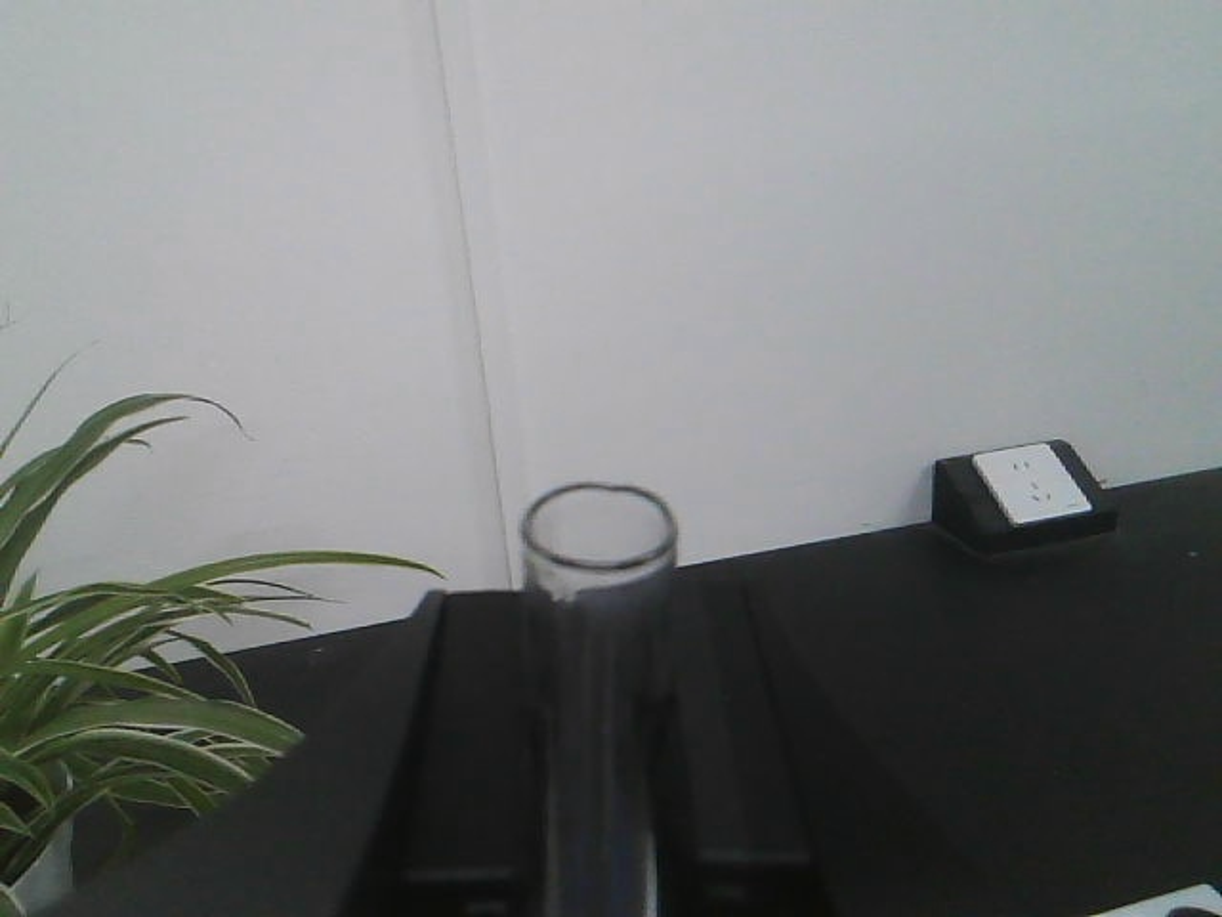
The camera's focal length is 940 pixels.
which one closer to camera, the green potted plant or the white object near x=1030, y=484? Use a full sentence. Depth-wise, of the green potted plant and the white object near x=1030, y=484, the nearer is the green potted plant.
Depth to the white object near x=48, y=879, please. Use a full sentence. The white object near x=48, y=879 is at a depth of 469 mm.
